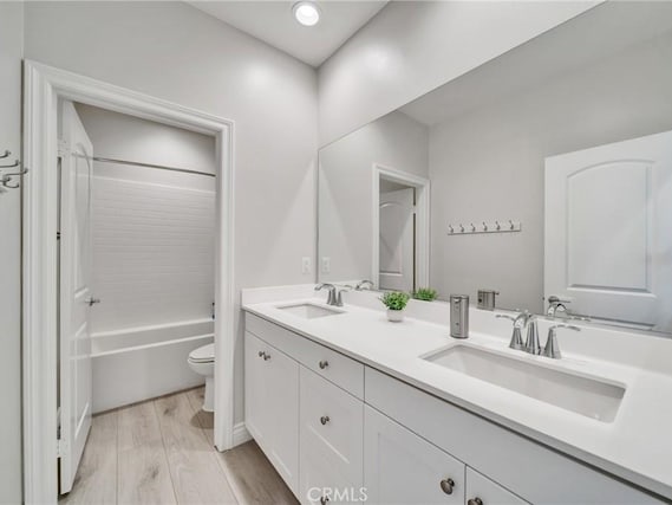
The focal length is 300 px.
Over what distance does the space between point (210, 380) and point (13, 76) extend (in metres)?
1.97

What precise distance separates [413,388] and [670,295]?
0.81m

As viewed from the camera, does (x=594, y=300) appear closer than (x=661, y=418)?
No

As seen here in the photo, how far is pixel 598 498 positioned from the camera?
496 millimetres

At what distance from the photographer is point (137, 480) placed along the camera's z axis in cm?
161

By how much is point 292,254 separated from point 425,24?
1.53m

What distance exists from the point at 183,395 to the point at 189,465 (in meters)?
0.98

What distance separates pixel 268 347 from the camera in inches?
62.9

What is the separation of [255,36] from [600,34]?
1.86 meters

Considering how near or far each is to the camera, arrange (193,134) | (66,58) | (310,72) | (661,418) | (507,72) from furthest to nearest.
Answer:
(193,134)
(310,72)
(66,58)
(507,72)
(661,418)

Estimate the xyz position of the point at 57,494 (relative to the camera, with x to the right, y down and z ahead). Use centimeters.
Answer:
(-128, 112, 145)

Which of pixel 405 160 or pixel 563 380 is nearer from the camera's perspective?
pixel 563 380

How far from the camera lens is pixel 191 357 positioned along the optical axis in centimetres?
229

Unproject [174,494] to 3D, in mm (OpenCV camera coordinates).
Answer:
(-789, 1189, 1511)

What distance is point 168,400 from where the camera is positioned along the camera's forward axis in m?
2.51

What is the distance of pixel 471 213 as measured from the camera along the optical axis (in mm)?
1303

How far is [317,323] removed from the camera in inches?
55.9

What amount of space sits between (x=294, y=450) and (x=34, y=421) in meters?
1.11

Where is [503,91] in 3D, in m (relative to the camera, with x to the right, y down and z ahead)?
(0.69, -0.66, 1.20)

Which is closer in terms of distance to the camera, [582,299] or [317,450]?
[582,299]

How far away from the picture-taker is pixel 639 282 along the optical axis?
0.88 m

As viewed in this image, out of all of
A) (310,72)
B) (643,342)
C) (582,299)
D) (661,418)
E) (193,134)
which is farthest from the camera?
(193,134)

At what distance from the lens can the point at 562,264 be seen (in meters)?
1.04
